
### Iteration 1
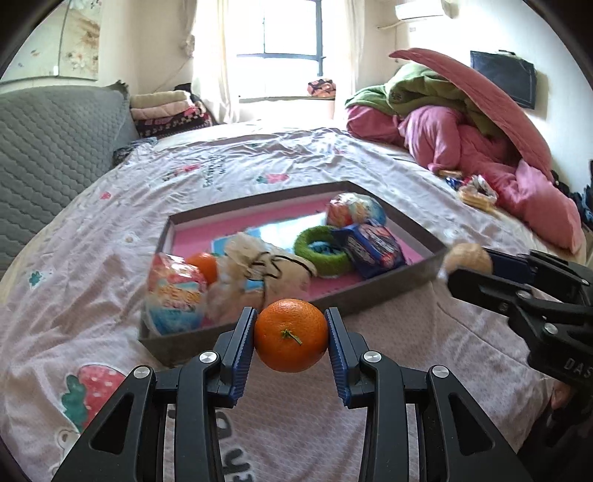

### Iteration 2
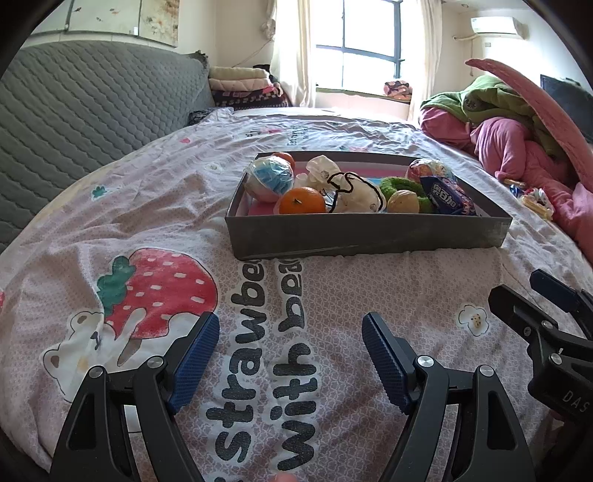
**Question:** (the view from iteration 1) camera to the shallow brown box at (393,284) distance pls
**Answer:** 19.1 centimeters

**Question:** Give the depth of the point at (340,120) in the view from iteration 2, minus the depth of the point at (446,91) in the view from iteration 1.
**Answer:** 26.0 centimeters

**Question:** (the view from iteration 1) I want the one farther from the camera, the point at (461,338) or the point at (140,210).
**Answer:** The point at (140,210)

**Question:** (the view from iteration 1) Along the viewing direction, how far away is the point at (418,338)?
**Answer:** 16.8 centimeters

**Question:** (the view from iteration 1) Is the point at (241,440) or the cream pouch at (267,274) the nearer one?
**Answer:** The point at (241,440)

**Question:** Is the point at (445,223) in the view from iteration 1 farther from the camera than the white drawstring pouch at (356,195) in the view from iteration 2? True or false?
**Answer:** True

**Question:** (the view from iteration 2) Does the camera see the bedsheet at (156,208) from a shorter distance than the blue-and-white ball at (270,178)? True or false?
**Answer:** False

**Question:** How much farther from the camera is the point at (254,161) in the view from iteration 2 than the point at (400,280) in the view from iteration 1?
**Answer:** 3.6 centimeters

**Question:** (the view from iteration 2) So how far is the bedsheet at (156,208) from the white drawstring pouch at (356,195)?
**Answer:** 23.8 centimeters

